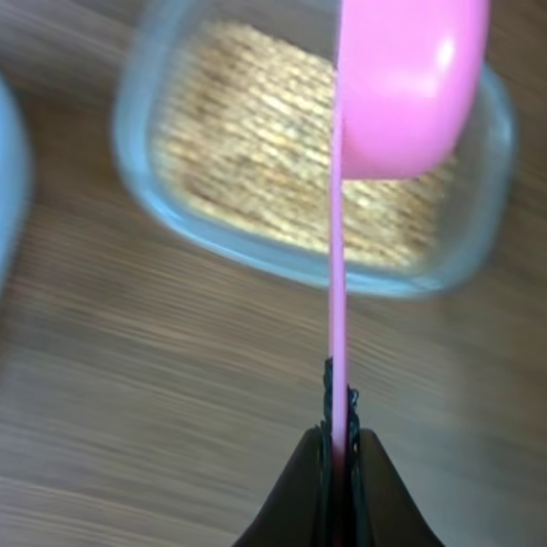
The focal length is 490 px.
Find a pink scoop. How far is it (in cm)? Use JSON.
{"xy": [412, 40], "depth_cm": 9.9}
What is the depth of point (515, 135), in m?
0.309
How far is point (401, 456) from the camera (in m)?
0.294
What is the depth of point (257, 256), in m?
0.199
